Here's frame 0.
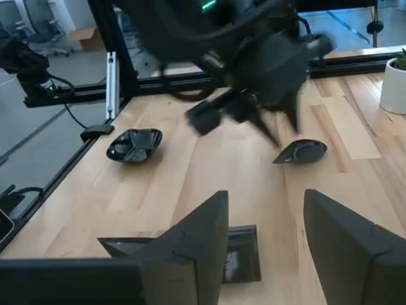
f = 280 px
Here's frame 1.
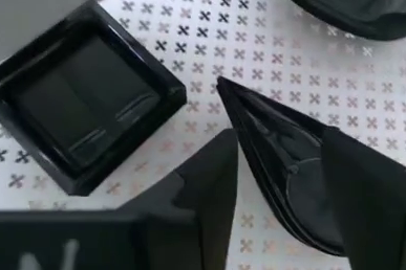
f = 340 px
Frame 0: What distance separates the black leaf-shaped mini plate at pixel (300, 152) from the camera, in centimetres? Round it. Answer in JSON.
{"value_cm": 38}
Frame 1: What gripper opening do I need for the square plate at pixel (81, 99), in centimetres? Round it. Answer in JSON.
{"value_cm": 6}
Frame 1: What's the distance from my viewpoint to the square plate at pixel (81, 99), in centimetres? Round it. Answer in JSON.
{"value_cm": 15}
